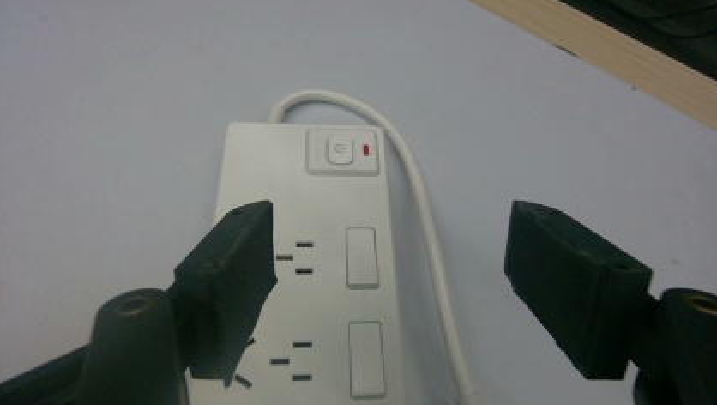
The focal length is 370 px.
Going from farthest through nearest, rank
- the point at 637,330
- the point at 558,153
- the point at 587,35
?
the point at 587,35, the point at 558,153, the point at 637,330

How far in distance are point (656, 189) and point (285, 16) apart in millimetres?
283

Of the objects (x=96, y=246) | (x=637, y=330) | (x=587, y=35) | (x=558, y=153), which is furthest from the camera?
(x=587, y=35)

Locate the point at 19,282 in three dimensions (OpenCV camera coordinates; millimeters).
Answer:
(-162, 38, 176)

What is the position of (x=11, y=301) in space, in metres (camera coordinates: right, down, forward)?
(-0.162, 0.046, 0.172)

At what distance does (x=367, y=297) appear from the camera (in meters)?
0.166

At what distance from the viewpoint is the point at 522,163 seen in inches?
9.45

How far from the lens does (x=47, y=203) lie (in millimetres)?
194

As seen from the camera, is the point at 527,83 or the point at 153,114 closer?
the point at 153,114

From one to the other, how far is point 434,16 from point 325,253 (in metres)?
0.224

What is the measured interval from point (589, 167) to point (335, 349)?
20.2 centimetres

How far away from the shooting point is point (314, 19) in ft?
0.919

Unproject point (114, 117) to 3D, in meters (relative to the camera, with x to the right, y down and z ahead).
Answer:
(-0.148, -0.051, 0.223)

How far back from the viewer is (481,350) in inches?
7.32

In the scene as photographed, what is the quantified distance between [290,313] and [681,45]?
38.0 cm

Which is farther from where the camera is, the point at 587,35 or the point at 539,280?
the point at 587,35

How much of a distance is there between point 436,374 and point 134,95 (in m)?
0.239

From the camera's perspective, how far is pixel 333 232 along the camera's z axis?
7.01 inches

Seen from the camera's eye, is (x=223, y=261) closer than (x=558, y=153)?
Yes

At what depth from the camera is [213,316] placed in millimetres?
69

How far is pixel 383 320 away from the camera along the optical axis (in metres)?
0.163

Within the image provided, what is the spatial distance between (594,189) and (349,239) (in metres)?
0.168

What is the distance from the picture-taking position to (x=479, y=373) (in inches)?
7.13
